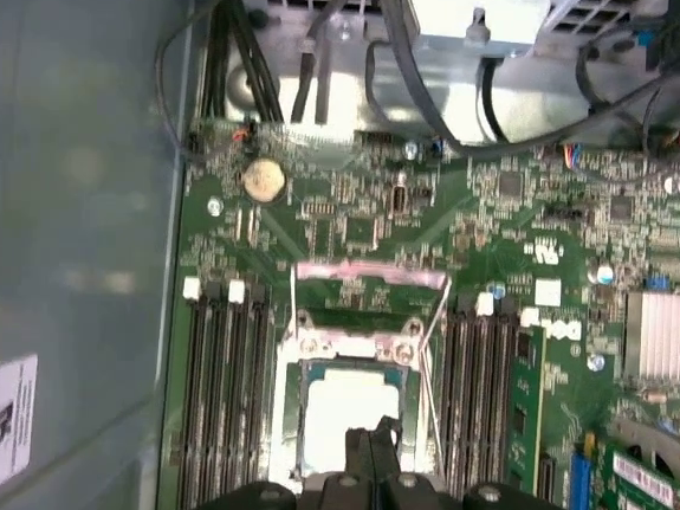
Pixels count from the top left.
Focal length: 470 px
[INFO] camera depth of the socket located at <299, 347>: 0.225 meters.
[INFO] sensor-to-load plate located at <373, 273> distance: 0.232 meters.
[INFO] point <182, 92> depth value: 0.225 meters.
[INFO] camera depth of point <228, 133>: 0.234 meters.
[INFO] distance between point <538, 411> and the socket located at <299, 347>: 0.110 meters.
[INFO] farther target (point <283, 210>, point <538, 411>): Point <283, 210>.
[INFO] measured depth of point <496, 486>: 0.107 meters.
